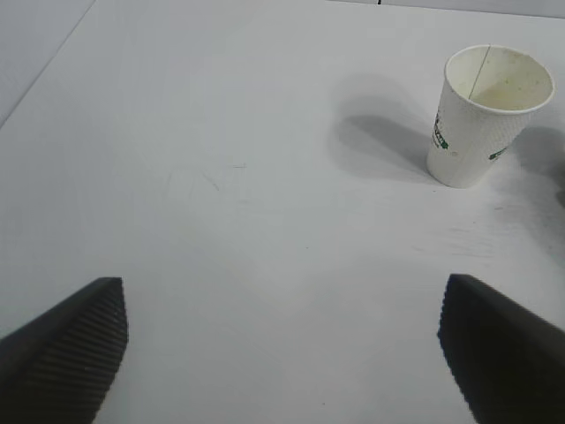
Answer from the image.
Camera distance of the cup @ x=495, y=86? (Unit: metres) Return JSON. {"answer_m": 0.434}
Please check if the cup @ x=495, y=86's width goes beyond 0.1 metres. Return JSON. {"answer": false}
